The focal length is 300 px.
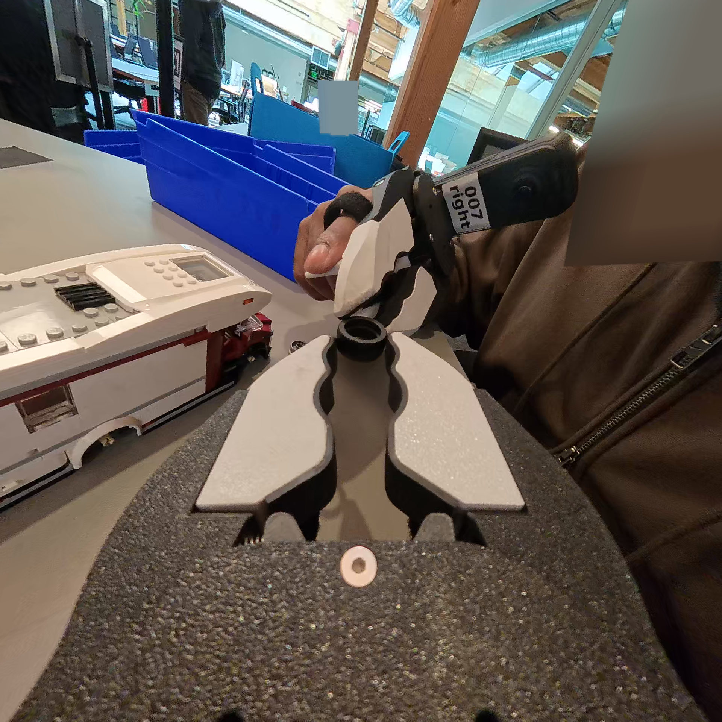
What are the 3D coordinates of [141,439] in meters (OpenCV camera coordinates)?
(-0.128, 0.046, 0.176)

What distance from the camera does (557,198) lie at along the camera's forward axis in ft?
0.594

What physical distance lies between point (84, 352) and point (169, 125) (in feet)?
1.511

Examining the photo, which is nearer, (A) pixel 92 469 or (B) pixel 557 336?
(A) pixel 92 469

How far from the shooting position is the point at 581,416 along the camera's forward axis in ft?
0.809

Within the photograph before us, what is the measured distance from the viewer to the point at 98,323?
5.22 inches

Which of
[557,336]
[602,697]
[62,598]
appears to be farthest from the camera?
[557,336]

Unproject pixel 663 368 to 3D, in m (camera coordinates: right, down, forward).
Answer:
(0.198, 0.005, 0.199)

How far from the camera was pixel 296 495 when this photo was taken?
2.65 inches

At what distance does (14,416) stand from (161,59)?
1602 mm

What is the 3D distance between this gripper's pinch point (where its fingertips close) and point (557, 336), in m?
0.222

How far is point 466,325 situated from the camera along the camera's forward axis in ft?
1.375

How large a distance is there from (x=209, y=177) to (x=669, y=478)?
1.676ft

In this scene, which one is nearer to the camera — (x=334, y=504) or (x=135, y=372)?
(x=135, y=372)

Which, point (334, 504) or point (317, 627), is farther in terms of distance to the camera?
point (334, 504)

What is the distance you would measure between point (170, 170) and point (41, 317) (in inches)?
14.73

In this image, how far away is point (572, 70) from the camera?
2.402 m

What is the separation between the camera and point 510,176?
19.0cm

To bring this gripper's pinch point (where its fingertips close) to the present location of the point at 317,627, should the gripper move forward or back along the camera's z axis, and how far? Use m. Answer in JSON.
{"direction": "back", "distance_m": 0.101}

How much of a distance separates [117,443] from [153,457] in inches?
0.82

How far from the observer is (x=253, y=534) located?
63mm

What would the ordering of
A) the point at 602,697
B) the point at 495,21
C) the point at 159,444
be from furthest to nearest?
the point at 495,21 → the point at 159,444 → the point at 602,697

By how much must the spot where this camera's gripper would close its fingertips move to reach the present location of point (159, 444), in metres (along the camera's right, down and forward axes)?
(-0.118, 0.059, 0.034)

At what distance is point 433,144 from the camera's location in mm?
4410

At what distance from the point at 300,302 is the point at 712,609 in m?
0.383

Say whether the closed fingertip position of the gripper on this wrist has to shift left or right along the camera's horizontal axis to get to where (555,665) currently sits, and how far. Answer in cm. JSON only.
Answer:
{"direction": "right", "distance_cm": 2.6}

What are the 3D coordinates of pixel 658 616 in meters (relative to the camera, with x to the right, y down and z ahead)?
(0.179, 0.153, 0.182)
